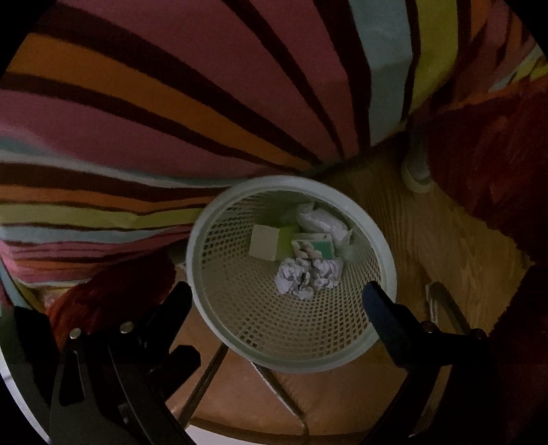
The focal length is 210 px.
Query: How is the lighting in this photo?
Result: Fairly dim, with dark shadows
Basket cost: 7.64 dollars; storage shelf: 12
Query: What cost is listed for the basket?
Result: 7.64 dollars
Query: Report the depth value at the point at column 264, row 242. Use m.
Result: Around 0.348 m.
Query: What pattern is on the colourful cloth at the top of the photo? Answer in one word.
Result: Stripes
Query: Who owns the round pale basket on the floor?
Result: The photo can't show who owns the basket.
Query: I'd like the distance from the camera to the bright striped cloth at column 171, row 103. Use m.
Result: It's about 0.075 m away.
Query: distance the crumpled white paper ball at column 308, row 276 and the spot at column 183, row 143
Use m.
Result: It's about 0.330 m.
